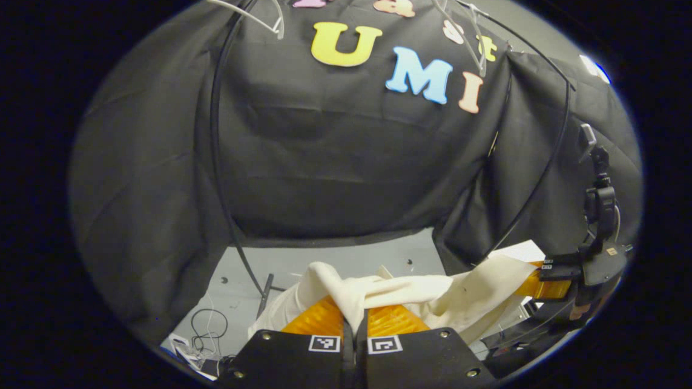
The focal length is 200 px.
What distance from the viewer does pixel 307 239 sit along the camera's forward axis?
1.060 meters

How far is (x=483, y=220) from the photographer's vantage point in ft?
3.376

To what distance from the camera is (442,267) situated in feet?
3.519

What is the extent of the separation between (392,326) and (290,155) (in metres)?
0.832

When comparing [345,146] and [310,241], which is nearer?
[345,146]

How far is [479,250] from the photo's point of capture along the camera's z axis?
0.997 metres

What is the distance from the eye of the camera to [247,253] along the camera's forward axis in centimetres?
91.4

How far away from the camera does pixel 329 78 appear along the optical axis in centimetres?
69.4

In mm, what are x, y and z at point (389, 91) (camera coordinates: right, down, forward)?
(198, -543, 765)

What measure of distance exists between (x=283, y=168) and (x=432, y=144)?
0.778 metres

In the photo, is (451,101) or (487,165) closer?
(451,101)

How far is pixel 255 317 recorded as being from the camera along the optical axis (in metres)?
0.620

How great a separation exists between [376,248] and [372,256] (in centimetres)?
7.7

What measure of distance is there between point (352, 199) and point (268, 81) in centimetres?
76.4

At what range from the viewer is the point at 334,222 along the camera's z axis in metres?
1.047

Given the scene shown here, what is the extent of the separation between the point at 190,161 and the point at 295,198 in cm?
56.2

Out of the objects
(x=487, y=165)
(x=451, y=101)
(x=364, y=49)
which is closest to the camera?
(x=364, y=49)

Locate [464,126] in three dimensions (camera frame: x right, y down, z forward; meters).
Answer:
(0.695, -0.459, 0.918)

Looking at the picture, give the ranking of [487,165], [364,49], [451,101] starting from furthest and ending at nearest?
1. [487,165]
2. [451,101]
3. [364,49]

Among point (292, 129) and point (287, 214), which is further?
point (287, 214)

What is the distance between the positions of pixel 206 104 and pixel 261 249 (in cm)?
90.0

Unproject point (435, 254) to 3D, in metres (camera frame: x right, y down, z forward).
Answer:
(0.611, 0.470, 1.168)

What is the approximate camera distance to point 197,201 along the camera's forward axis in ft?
2.292
